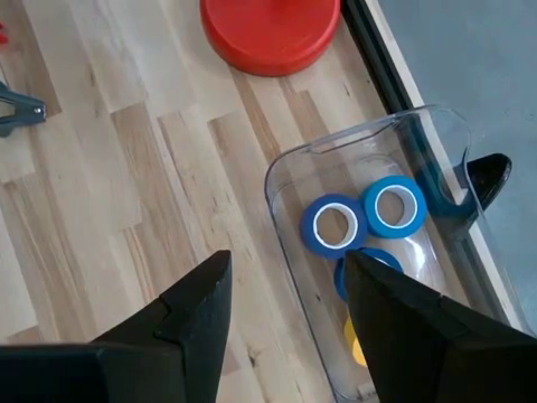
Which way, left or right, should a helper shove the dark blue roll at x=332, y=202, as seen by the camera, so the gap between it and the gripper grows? right
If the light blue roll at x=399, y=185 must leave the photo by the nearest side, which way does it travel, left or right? right
